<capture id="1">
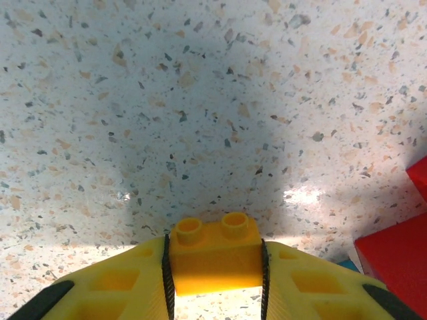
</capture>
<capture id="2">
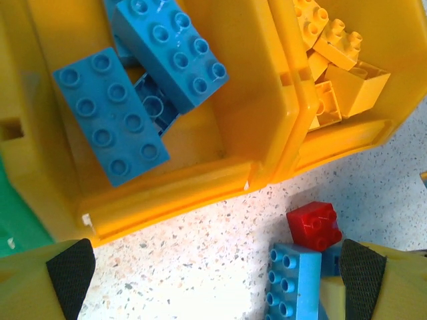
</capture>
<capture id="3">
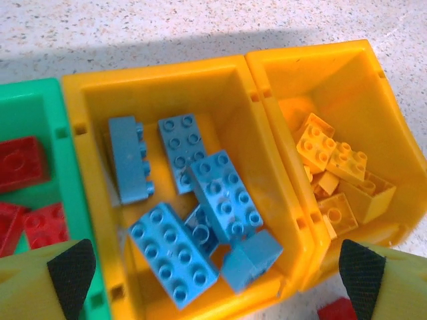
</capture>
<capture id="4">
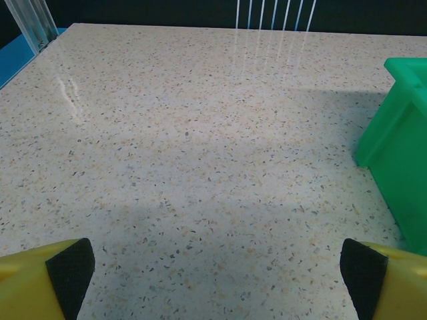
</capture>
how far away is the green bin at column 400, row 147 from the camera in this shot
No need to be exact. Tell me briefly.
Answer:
About 0.18 meters from the camera.
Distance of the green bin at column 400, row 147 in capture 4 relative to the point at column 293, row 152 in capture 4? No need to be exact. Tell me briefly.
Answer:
Best guess: 0.08 meters.
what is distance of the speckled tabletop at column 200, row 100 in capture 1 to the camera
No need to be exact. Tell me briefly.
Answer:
Looks like 0.08 meters.
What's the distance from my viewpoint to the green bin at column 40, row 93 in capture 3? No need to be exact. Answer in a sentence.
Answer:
The camera is 0.14 meters from the green bin at column 40, row 93 in capture 3.
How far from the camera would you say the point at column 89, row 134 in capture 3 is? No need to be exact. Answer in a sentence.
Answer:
The point at column 89, row 134 in capture 3 sits about 0.14 meters away.
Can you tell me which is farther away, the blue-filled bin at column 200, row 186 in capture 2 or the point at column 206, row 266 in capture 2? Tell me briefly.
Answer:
The point at column 206, row 266 in capture 2, I'd say.
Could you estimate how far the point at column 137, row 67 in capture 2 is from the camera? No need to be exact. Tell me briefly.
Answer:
0.17 meters or so.
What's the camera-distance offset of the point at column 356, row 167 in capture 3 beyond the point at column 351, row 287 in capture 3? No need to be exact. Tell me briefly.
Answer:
About 0.13 meters further away.
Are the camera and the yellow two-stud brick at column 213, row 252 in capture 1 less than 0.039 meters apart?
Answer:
no
